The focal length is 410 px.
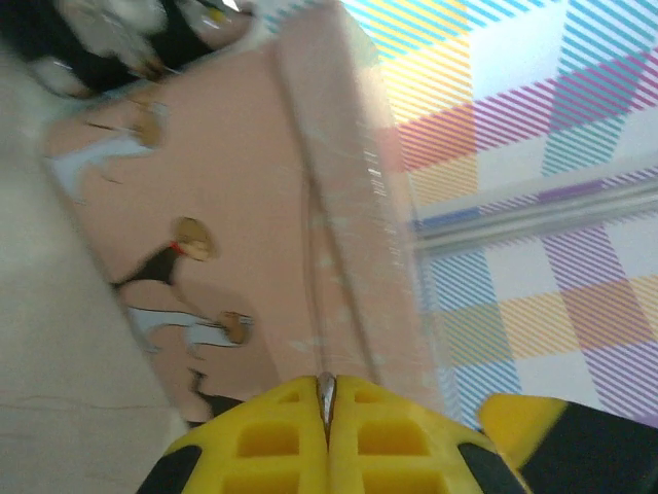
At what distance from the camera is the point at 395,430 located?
0.070m

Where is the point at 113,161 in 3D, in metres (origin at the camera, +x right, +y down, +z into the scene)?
(-0.054, -0.023, 0.104)

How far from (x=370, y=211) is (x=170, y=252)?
57 millimetres

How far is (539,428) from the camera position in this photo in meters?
0.162

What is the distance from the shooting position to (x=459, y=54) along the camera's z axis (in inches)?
15.77

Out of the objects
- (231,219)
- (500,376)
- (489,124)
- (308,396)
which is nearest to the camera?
(308,396)

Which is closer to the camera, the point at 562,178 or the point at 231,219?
the point at 231,219

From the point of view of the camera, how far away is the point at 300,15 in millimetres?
86

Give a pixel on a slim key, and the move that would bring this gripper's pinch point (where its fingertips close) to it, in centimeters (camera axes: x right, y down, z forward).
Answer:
(325, 388), offset (0.0, -0.7, -1.0)

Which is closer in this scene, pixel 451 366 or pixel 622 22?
pixel 622 22

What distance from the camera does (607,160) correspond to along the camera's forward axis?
0.550 meters

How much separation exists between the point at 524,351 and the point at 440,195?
252mm

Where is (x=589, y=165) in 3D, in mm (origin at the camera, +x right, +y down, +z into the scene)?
(371, -116, 557)

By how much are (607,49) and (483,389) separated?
1.421ft

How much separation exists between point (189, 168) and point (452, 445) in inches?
3.32

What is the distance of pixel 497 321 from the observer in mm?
598

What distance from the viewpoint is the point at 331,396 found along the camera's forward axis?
0.259 ft

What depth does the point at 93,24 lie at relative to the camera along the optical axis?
0.091 metres
